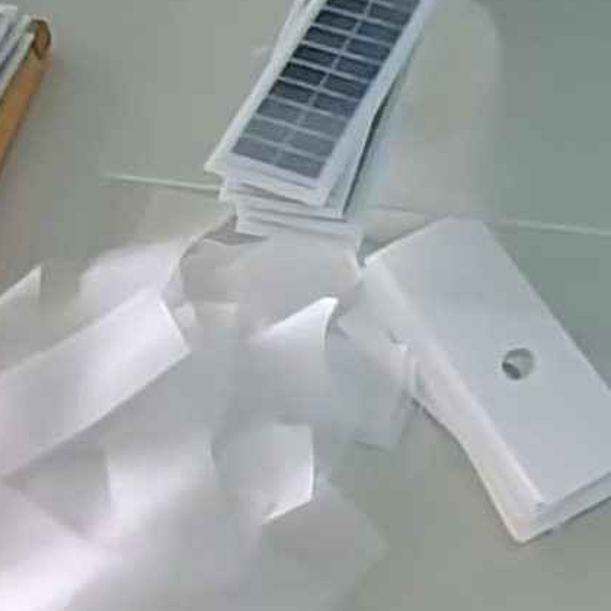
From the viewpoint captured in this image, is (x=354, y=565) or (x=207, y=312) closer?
(x=354, y=565)

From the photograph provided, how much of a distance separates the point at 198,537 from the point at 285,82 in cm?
19.2

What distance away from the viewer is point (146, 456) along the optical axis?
471 mm

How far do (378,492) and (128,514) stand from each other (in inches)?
4.23

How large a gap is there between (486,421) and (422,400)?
0.04 m

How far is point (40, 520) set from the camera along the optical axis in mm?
455

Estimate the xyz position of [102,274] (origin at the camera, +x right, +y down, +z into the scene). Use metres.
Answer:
(-0.095, -0.013, 0.525)

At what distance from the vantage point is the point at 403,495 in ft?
1.53

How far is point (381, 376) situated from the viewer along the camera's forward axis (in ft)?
1.60

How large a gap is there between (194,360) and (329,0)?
167 mm

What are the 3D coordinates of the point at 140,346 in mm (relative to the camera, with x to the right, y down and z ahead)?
(-73, 19, 488)

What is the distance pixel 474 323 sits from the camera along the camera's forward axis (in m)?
0.48

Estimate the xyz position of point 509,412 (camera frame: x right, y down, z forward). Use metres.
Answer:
(0.088, 0.046, 0.459)

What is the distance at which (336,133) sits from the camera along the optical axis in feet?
1.47

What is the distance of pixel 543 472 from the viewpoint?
17.28 inches

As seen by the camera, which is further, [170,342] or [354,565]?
[170,342]

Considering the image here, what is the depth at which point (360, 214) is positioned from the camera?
1.441 ft

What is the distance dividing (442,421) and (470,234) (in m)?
0.09

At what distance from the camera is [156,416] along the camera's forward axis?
1.569 feet

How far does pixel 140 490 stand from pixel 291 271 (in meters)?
0.12

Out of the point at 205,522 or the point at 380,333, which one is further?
the point at 380,333
